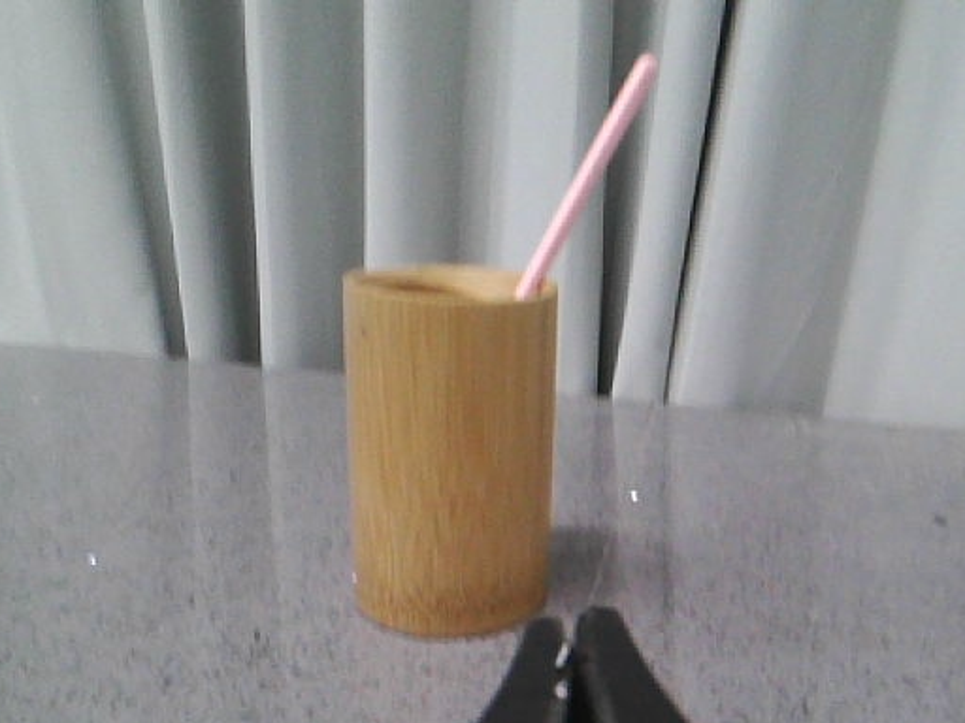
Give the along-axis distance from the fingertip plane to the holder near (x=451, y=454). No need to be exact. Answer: The fingertips would draw level with the holder after a forward move of 8 inches.
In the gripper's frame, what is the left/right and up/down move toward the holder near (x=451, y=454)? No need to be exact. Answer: Aligning the claw with the holder near (x=451, y=454) in the gripper's frame takes 2 inches left and 2 inches down.
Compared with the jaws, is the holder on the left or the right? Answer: In the photo, the holder is found to the left of the gripper.
